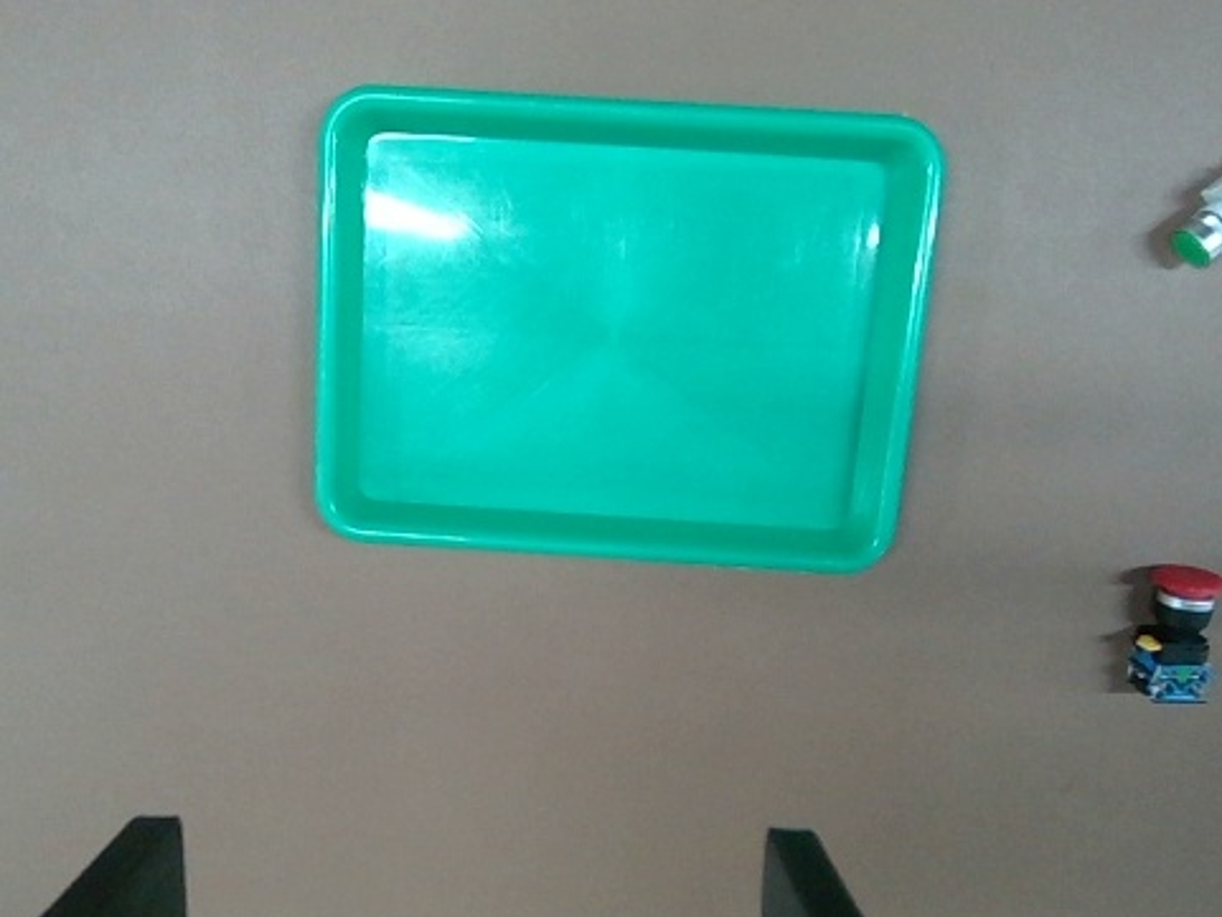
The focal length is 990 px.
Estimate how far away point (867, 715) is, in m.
0.623
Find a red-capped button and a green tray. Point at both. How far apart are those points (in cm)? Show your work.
Red-capped button: pixel (1180, 580), depth ≈ 58.0 cm
Green tray: pixel (621, 326), depth ≈ 57.2 cm
Difference in the image plane ≈ 36.4 cm
Depth difference = 58.0 - 57.2 = 0.8 cm
Total distance = √(difference in the image plane² + depth difference²) = √(36.4² + 0.8²) = 36.4 cm
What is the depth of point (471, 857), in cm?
65.2
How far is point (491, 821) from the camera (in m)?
0.646
